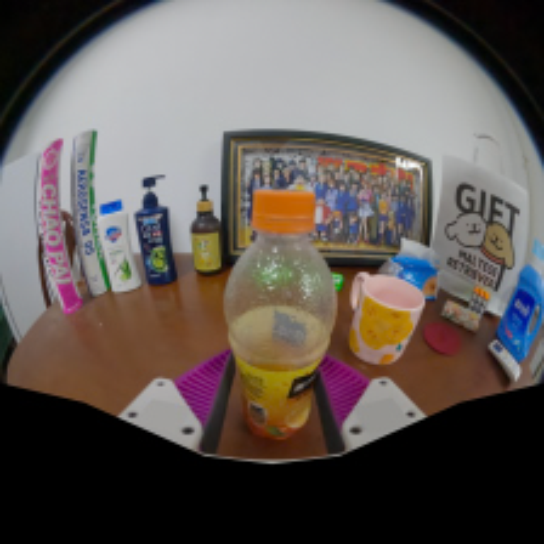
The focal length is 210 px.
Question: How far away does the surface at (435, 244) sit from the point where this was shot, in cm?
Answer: 43.1 cm

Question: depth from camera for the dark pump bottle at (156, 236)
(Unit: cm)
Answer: 39.4 cm

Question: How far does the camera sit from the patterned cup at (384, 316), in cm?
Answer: 21.8 cm

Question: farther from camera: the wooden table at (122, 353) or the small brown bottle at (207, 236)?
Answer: the small brown bottle

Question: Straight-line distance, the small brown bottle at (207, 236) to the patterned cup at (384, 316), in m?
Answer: 0.379 m

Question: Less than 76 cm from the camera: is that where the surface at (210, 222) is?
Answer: yep

